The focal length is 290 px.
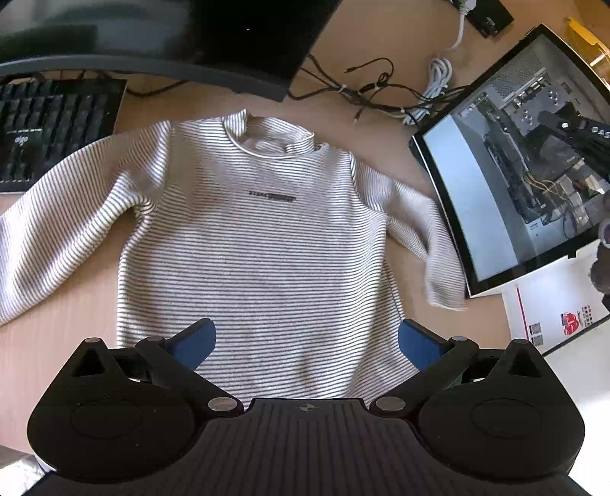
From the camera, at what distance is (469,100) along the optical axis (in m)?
0.421

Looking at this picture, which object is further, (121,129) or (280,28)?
(121,129)

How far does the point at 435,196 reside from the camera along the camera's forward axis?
1.689 feet

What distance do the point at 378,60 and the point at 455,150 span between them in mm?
217

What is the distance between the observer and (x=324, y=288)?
0.302m

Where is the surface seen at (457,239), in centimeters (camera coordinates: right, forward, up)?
(26.6, 45.1, 2.4)

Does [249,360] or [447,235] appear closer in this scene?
[249,360]

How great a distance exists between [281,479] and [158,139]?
302 millimetres

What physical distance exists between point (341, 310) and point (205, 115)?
28.8cm

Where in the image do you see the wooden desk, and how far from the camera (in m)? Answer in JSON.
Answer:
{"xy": [69, 343], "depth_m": 0.165}

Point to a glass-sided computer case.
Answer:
(534, 164)

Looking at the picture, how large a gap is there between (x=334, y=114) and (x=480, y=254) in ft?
1.111

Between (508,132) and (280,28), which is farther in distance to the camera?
(508,132)

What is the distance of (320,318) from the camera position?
28.5 centimetres

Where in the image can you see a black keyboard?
[50,126]

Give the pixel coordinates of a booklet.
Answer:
(564, 317)

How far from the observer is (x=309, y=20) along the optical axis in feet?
0.621

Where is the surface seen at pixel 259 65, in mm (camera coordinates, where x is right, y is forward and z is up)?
(-43, 224, 176)

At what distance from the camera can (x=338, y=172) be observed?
1.252 feet

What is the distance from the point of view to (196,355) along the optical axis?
0.117 meters

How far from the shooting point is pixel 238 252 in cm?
27.0
